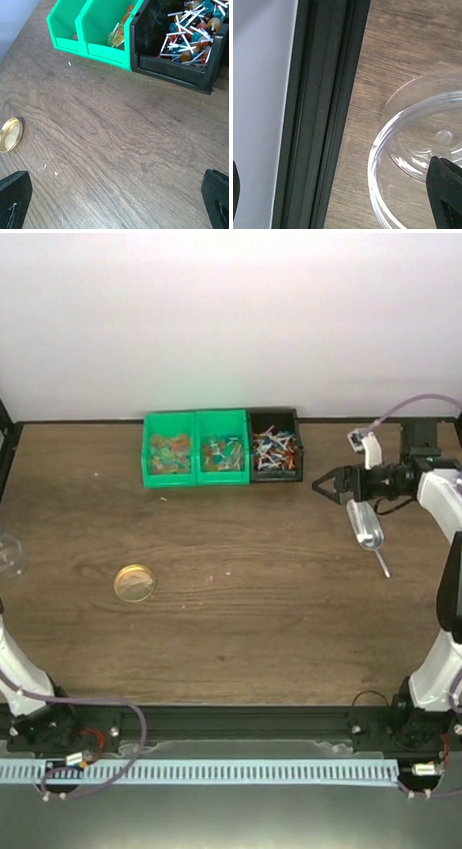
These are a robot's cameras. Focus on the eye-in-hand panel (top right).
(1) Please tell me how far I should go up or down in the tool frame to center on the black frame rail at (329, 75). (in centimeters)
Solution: Up 0.4 cm
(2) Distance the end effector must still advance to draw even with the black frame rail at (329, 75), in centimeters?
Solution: 8.8 cm
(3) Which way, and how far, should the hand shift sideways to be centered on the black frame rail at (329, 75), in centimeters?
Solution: Left 0.2 cm
